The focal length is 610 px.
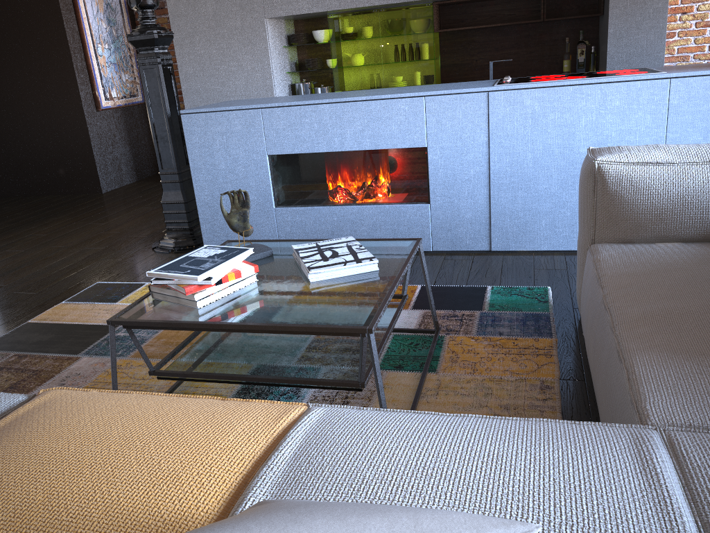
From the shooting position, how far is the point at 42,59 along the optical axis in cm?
565

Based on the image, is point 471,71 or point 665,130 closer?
point 665,130

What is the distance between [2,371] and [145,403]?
1413mm

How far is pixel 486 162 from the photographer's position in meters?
3.08

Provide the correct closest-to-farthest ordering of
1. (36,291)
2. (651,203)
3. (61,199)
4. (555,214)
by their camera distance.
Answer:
(651,203)
(555,214)
(36,291)
(61,199)

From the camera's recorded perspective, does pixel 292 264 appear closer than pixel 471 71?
Yes

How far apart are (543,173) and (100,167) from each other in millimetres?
4502

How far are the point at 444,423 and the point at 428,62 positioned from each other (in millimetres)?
4875

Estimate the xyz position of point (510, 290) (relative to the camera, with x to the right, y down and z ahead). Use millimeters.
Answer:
(684, 88, 2702)

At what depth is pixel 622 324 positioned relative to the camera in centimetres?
150

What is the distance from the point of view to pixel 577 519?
0.84 metres

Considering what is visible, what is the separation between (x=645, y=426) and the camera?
1.12 metres

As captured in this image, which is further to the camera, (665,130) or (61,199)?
(61,199)

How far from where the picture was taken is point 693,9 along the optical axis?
5.16 metres

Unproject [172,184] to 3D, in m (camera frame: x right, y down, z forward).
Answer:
(-1.12, -0.52, 3.78)

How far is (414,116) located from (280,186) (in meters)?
0.84

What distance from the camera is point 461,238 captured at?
324cm

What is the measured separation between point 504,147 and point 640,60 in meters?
2.50

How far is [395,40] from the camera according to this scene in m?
5.50

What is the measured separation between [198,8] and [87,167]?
1841 mm

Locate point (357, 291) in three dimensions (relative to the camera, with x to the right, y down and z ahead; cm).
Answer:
(1, 6, 175)

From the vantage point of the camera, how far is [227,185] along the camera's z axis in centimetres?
349

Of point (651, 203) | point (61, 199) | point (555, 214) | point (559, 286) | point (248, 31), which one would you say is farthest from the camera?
point (61, 199)
